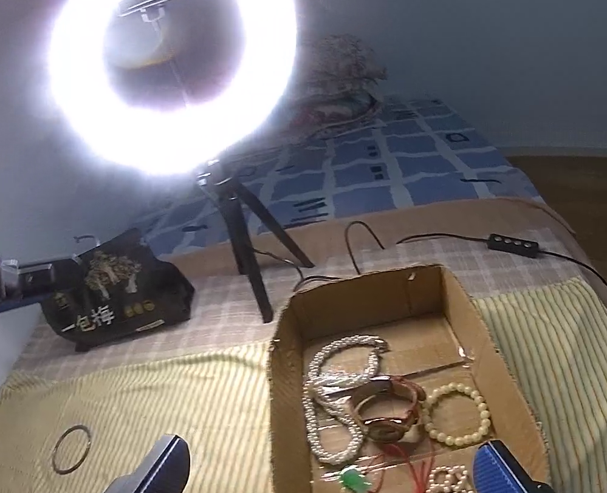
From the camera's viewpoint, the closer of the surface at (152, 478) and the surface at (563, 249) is the surface at (152, 478).
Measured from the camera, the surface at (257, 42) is 33.1 centimeters away.
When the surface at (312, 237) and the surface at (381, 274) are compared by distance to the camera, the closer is the surface at (381, 274).
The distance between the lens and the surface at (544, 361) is 28.1 centimeters.
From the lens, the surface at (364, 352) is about 35.1 centimeters away.
